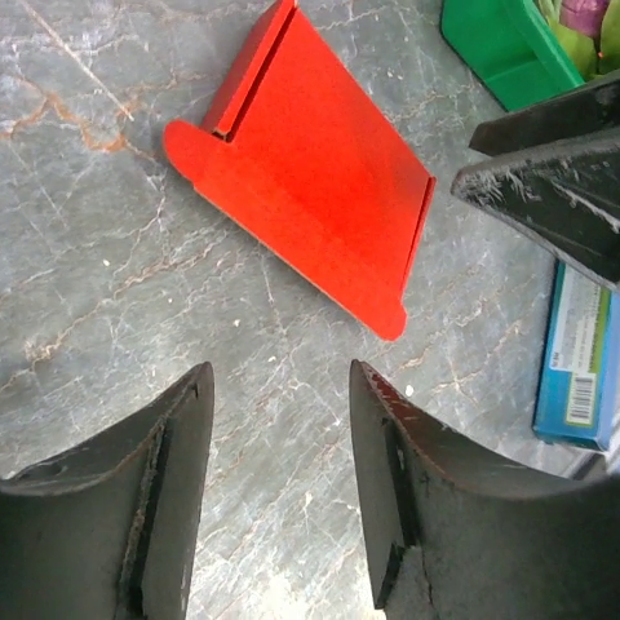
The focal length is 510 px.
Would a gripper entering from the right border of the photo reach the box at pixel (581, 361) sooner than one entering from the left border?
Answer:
Yes
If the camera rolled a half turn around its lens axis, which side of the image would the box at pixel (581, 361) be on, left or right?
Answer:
Left
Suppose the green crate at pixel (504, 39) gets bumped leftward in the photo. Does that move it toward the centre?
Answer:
Yes
